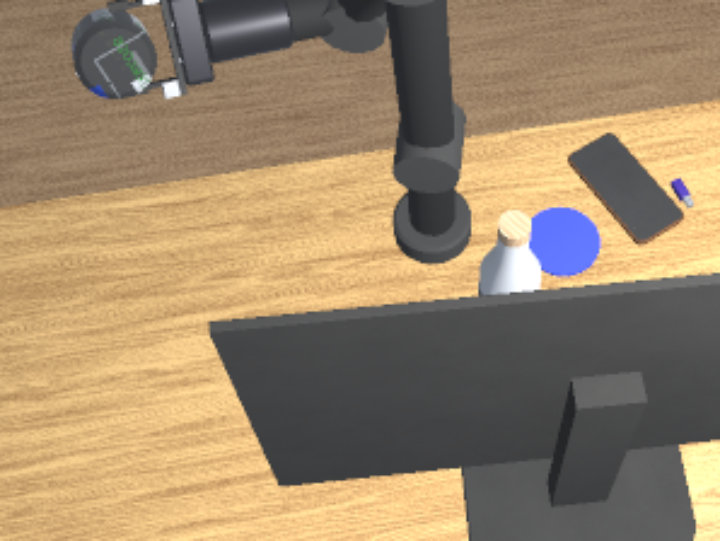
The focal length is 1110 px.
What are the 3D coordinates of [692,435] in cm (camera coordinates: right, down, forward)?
(30.6, 15.3, 101.8)

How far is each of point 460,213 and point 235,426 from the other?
325 millimetres

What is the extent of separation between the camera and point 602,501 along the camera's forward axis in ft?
3.571

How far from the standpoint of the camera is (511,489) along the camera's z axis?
1102 mm

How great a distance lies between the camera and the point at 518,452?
1.020m

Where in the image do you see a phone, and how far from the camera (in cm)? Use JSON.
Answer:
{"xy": [626, 189], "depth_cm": 124.7}

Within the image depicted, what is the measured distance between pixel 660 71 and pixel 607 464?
1.444 metres

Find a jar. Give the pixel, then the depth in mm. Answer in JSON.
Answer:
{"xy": [112, 54], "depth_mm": 978}

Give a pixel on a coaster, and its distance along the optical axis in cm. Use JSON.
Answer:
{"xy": [564, 240], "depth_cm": 122.8}

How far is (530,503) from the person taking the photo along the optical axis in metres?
1.094

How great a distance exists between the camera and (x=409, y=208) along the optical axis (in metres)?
1.189

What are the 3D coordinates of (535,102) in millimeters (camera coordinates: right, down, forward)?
(356, -341, 2228)

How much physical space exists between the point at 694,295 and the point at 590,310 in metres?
0.072

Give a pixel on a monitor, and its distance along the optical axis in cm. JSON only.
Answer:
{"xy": [590, 387], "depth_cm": 85.8}

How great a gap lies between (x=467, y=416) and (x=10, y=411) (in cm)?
51.7

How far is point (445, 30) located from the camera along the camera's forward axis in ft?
3.026

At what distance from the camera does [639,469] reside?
109.9 cm

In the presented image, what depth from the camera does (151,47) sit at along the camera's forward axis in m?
0.987

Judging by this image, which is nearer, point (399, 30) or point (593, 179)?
point (399, 30)

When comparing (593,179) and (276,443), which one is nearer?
(276,443)
